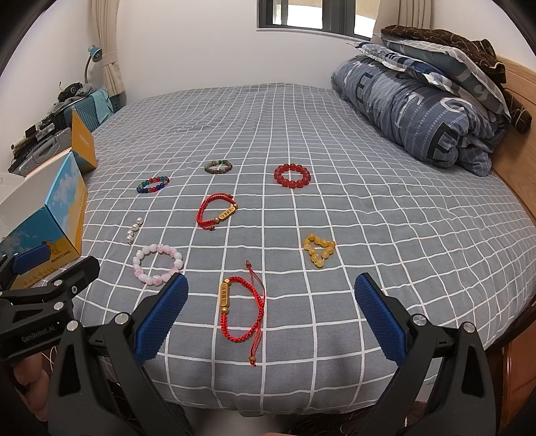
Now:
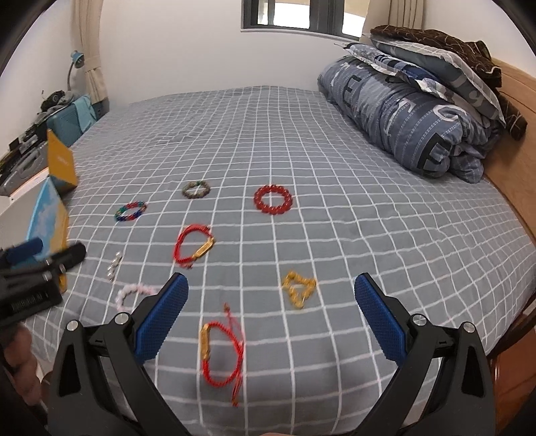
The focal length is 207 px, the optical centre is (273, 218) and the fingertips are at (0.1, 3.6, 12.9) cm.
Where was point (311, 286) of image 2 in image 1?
[330, 248]
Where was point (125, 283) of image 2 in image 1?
[144, 245]
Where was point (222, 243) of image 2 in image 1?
[244, 209]
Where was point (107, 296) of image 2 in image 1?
[124, 258]
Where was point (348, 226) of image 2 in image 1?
[363, 200]
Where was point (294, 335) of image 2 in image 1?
[315, 292]
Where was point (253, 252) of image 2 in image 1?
[274, 217]
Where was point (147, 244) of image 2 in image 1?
[170, 210]
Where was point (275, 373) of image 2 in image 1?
[296, 330]
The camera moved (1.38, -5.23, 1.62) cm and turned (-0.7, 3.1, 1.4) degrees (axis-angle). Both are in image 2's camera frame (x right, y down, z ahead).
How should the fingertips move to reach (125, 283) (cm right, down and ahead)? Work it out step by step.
Same point in image 1: (144, 245)
Lens distortion: too large to triangulate
Depth ≈ 22.9 cm
Right of the camera ≈ -21.4 cm
Down from the camera ≈ 9.4 cm
From the fingertips = (right, down, depth) - fingertips = (-21.4, 9.4, 22.9) - (0.1, 3.6, 12.9) = (-21.5, 5.8, 10.0) cm
Would the fingertips close on that exact spot? no
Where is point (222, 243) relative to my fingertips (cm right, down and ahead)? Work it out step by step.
Same point in image 1: (244, 209)
Lens distortion: small
Corrected for the turn = (244, 209) rotated by (0.7, -3.1, -1.4) degrees = (232, 207)
Parallax in y = 207 - 243 = -36 px
Pixels from centre = 207 - 218 = -11 px
Depth = (focal length * move down - pixels from centre * move ahead) / parallax = (207 * (-5.23) - (-11) * 1.62) / (-36) = (-1082.61 - (-17.82)) / (-36) = -1064.79 / (-36) = 29.6 cm
Right of the camera ≈ -7.5 cm
Down from the camera ≈ 3.6 cm
From the fingertips = (right, down, depth) - fingertips = (-7.5, 3.6, 29.6) - (0.1, 3.6, 12.9) = (-7.6, 0.0, 16.7) cm
Would the fingertips close on that exact spot? no
